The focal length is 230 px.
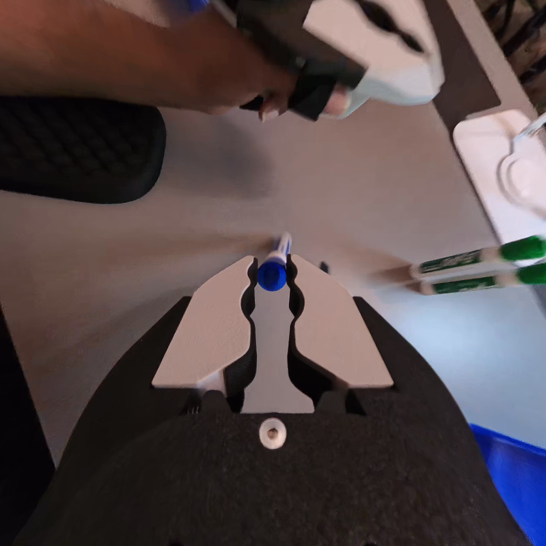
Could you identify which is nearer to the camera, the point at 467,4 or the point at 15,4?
the point at 15,4

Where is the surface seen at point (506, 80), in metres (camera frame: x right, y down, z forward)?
(0.389, -0.321, 0.382)

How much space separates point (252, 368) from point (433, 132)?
0.416 metres

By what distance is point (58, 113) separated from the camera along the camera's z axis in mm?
210

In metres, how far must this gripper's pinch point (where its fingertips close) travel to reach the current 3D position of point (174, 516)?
0.118

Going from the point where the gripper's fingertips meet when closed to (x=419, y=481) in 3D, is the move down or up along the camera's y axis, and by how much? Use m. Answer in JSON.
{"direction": "down", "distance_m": 0.047}

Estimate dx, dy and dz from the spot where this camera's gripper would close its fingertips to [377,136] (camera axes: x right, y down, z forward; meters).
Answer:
(0.139, -0.173, 0.162)

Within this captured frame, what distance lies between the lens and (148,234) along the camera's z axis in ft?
0.747

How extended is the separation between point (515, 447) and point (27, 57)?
1.972 feet

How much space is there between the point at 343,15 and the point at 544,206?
427 mm

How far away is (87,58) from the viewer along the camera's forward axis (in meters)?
0.169

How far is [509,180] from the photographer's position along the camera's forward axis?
0.330 m

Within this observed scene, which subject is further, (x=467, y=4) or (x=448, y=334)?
(x=467, y=4)

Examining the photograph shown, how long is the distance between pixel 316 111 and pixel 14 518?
0.361 m

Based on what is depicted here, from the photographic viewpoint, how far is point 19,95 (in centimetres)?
19.6

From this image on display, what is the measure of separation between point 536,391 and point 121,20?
56.5 cm

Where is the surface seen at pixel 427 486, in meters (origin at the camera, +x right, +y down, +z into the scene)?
(0.029, 0.039, 0.042)

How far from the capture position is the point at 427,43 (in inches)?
5.17

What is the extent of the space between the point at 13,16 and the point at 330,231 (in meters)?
0.295

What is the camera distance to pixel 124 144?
8.61 inches

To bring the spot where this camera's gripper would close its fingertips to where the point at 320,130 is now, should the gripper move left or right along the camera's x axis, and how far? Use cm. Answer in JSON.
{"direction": "right", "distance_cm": 6.0}

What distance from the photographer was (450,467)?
1.88 inches

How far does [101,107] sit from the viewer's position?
8.57 inches

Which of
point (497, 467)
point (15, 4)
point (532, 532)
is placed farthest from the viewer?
point (532, 532)

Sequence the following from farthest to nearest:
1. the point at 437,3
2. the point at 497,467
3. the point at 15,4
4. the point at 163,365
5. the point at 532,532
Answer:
1. the point at 437,3
2. the point at 532,532
3. the point at 497,467
4. the point at 15,4
5. the point at 163,365

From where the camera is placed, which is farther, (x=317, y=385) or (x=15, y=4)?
(x=15, y=4)

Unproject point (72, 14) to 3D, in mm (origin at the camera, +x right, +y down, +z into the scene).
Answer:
(-138, -177, 157)
